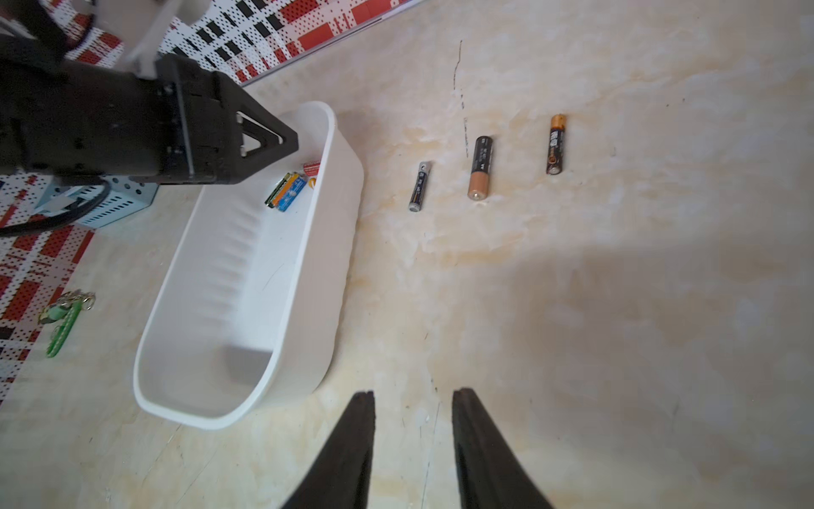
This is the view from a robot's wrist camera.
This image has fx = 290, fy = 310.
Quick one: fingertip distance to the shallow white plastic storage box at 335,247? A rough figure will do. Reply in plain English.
Distance from the fingertips to the shallow white plastic storage box at 335,247: 0.15 meters.
